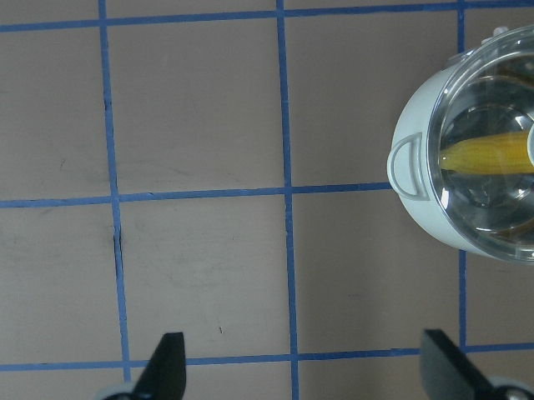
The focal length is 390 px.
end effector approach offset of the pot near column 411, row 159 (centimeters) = 26.9
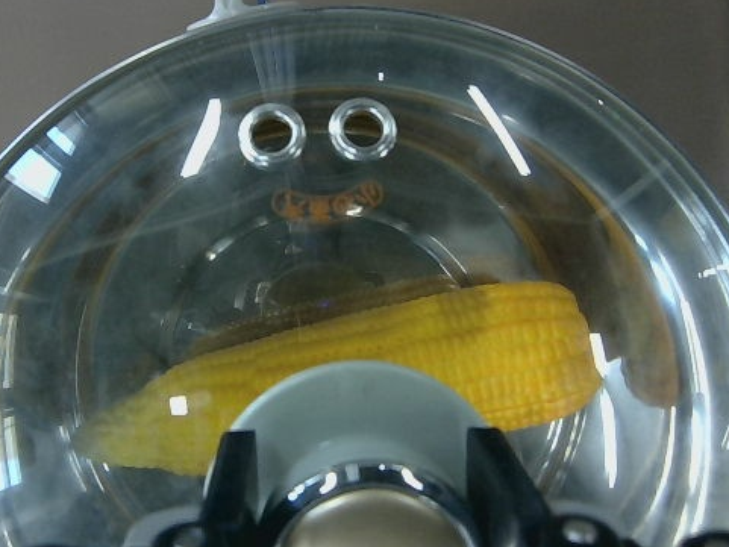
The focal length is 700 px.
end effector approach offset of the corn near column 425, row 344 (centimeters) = 7.1
